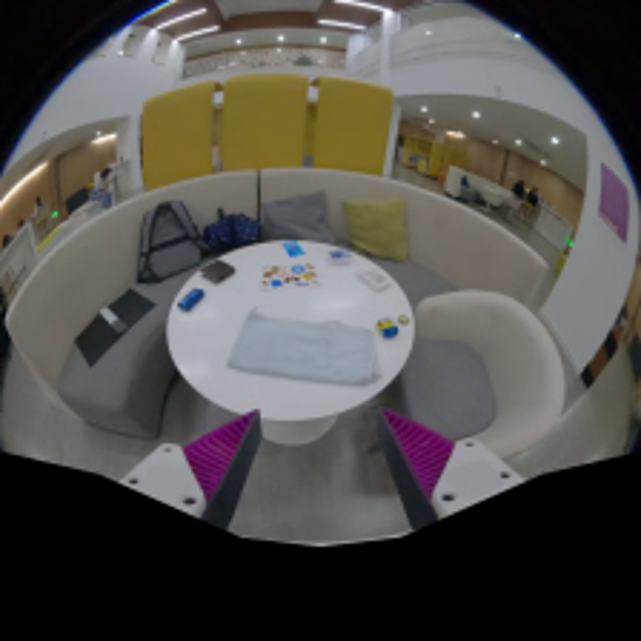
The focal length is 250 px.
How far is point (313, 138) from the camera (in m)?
1.431
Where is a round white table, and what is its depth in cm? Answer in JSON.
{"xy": [218, 356], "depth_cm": 63.1}
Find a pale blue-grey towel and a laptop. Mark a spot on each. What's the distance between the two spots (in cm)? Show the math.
Pale blue-grey towel: at (304, 350), depth ~ 65.1 cm
Laptop: at (110, 333), depth ~ 87.9 cm
Offset across the image ~ 97.8 cm
Depth offset = 87.9 - 65.1 = 22.8 cm
Total distance = sqrt(offset across the image**2 + depth offset**2) = sqrt(97.8**2 + 22.8**2) = 100.4 cm
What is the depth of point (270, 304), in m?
0.792
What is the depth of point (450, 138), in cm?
551.8
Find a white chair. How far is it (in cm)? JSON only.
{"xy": [493, 350], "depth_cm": 88.3}
